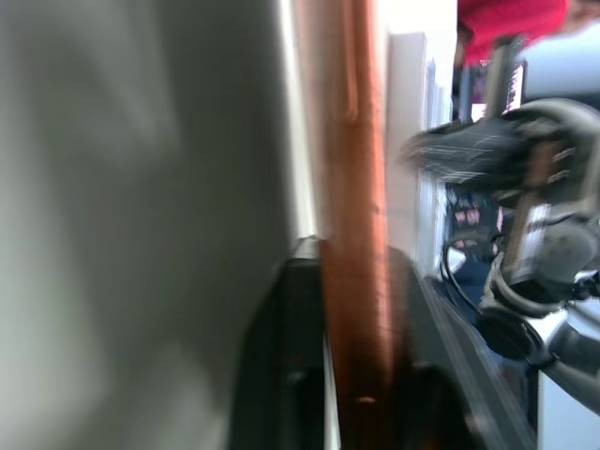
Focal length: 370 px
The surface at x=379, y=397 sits 6 centimeters from the camera.
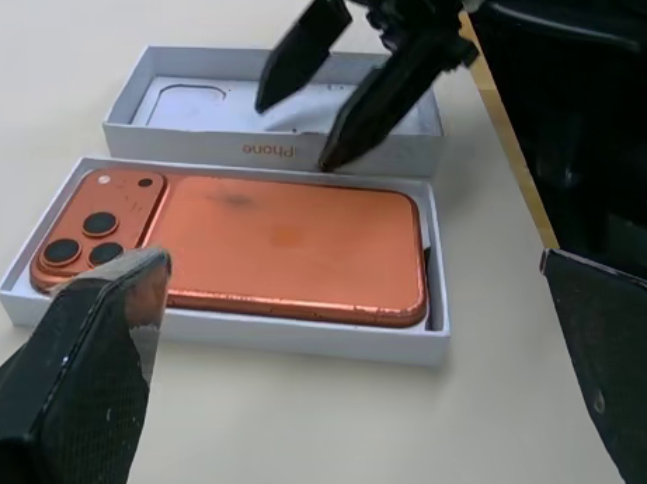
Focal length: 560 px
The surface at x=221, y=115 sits 32 centimeters from the camera.
